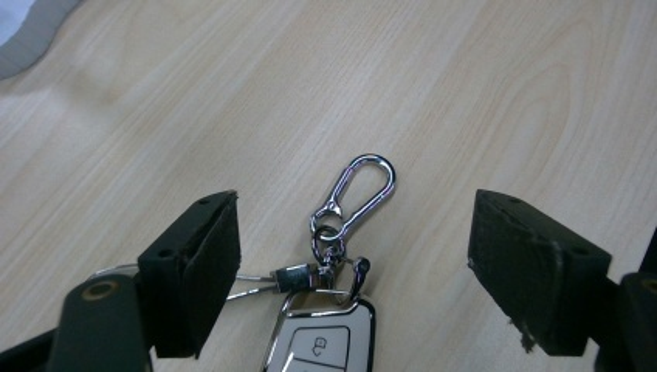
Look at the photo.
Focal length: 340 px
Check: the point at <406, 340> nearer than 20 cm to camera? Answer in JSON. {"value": true}
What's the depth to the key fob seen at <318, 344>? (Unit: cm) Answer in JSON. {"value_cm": 11.8}
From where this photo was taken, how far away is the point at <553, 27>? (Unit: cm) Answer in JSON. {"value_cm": 16.9}
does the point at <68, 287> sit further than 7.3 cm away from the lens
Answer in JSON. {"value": true}
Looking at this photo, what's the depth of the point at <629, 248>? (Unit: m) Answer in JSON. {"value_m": 0.137}
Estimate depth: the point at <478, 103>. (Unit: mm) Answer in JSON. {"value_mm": 158}
